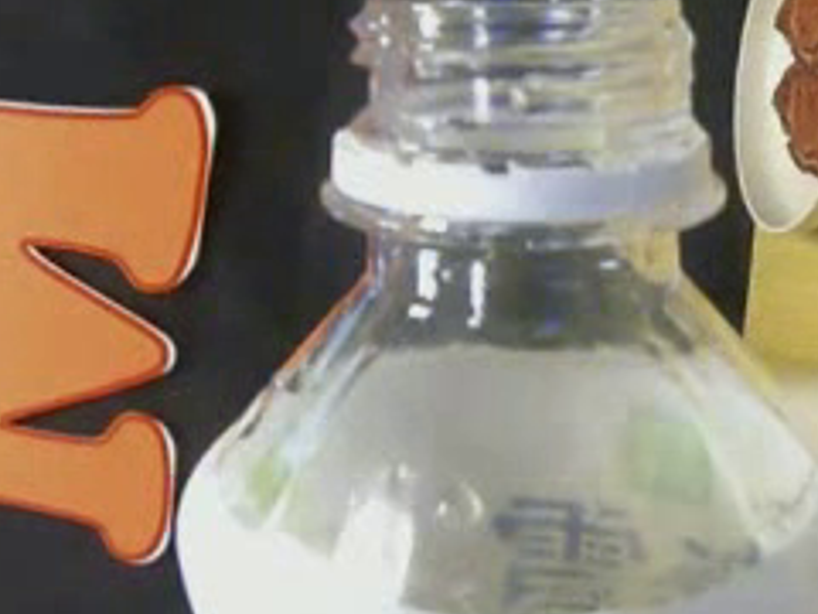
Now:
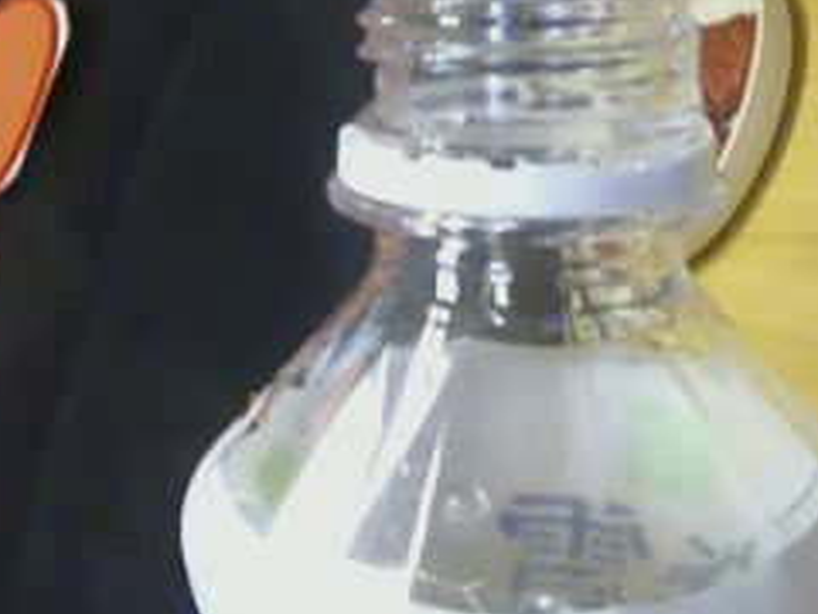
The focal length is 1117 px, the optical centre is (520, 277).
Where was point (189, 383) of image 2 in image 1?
hidden
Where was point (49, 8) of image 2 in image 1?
[191, 100]
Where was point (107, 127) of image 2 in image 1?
[273, 205]
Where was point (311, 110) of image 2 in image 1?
hidden
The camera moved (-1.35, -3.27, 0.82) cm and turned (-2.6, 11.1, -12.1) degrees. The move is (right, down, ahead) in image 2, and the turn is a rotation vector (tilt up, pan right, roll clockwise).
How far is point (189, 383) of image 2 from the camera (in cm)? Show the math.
In image 1: hidden, so can't triangulate
Depth ≈ 69.0 cm
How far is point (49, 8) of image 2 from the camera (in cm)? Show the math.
In image 1: (191, 100)
Lens distortion: too large to triangulate
Depth ≈ 64.6 cm
